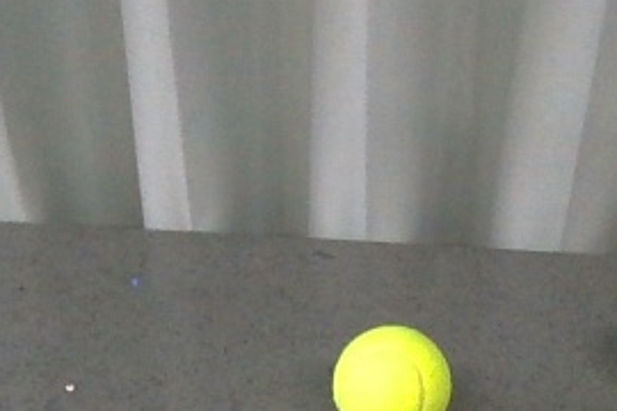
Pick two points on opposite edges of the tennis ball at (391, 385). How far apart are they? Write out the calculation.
Actual size ≈ 6.5 cm
Edge pixels: (334, 385), (451, 385)
Size in the image = 451 - 334 = 117 px
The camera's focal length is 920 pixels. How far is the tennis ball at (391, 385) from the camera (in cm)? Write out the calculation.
Depth = focal length * actual size / size in the image = 920 * 6.5 / 117 = 51.1 cm
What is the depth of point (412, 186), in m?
0.723
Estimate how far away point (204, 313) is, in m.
0.643
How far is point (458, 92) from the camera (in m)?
0.695
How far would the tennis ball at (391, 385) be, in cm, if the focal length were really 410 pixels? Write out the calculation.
Depth = focal length * actual size / size in the image = 410 * 6.5 / 117 = 22.8 cm
